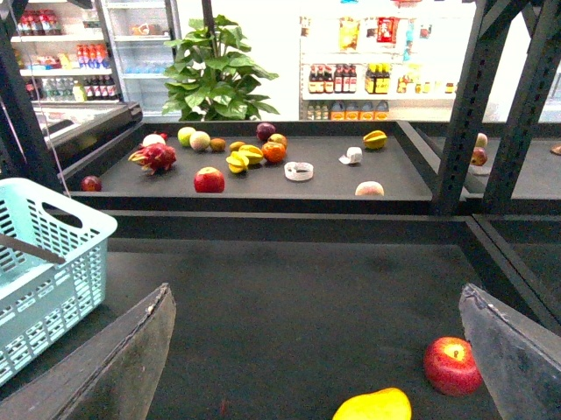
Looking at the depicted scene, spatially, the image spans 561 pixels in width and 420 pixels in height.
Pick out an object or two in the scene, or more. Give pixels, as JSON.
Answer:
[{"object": "mango", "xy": [372, 407]}]

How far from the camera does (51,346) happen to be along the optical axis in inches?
22.97

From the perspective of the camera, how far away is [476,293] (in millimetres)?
91

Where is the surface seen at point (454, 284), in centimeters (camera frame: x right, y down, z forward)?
(36.1, 14.7, 72.1)

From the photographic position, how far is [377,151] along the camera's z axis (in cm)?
137.2

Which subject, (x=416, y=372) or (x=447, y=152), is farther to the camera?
(x=447, y=152)

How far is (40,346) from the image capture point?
1.836ft

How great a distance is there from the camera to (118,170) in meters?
1.25

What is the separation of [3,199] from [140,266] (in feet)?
1.00

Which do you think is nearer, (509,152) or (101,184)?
(509,152)

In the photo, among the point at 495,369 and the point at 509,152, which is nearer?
the point at 495,369

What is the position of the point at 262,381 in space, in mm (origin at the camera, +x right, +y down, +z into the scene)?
(-28, 260, 540)

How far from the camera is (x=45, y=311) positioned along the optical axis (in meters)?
0.52

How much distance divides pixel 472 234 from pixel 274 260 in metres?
0.45

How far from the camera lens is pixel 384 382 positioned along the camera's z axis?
53.2 cm

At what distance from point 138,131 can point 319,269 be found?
1165 mm

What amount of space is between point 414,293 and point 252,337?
0.34 metres

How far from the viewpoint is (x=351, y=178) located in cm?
116.0
